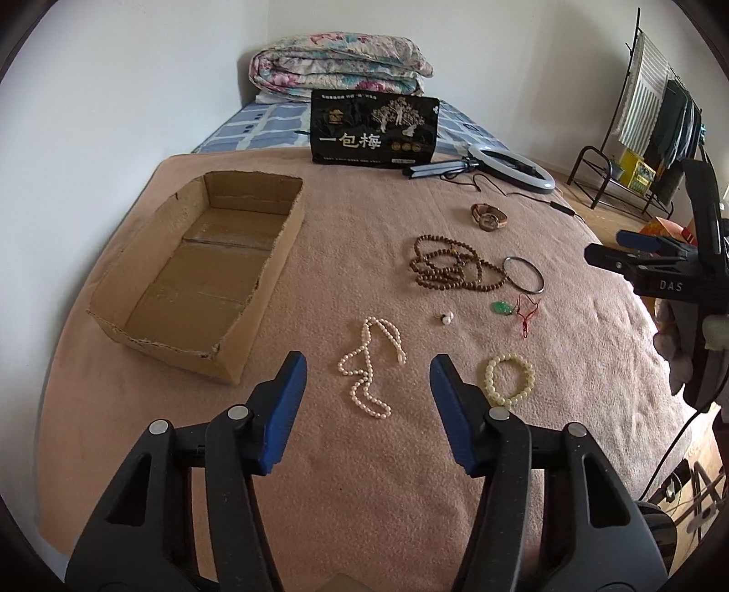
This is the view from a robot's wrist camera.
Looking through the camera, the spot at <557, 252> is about 40.1 centimeters away.
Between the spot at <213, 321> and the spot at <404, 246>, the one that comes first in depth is the spot at <213, 321>.
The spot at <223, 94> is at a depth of 71.0 centimeters.
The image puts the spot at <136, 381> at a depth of 19.7 centimeters.
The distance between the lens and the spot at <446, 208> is 44.2 centimeters.
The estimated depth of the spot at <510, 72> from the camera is 119.9 centimeters.
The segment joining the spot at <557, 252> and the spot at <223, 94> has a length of 106.9 centimeters.
